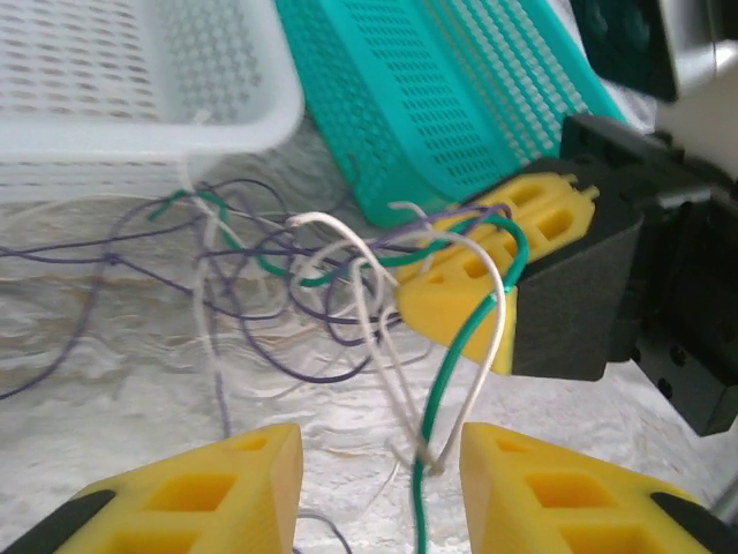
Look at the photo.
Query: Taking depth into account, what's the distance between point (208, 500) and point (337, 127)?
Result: 11.4 inches
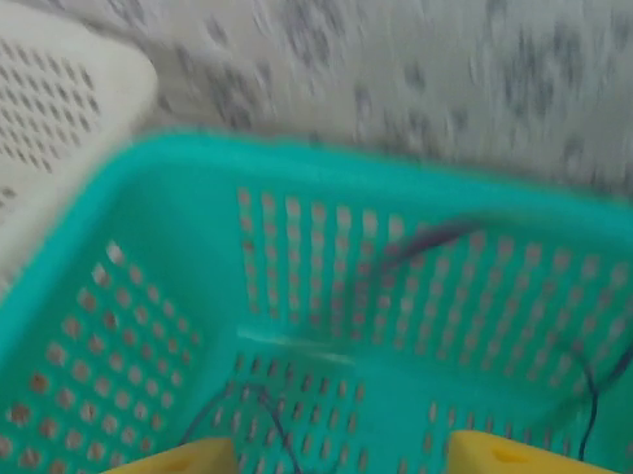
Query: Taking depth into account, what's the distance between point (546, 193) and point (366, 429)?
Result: 5.2 inches
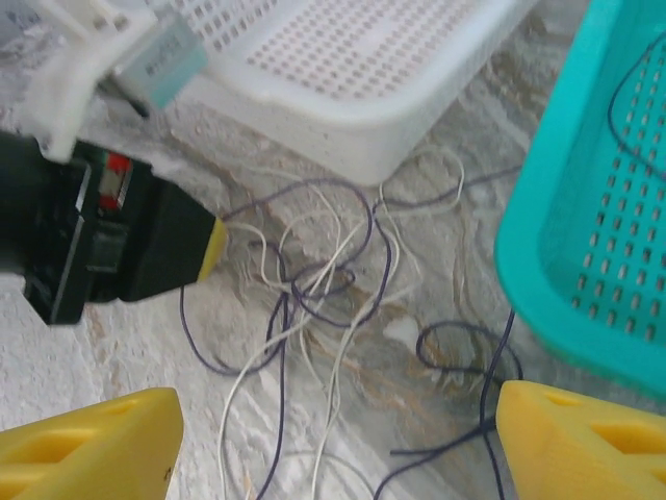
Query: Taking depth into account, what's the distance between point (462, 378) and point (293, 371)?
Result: 3.5 inches
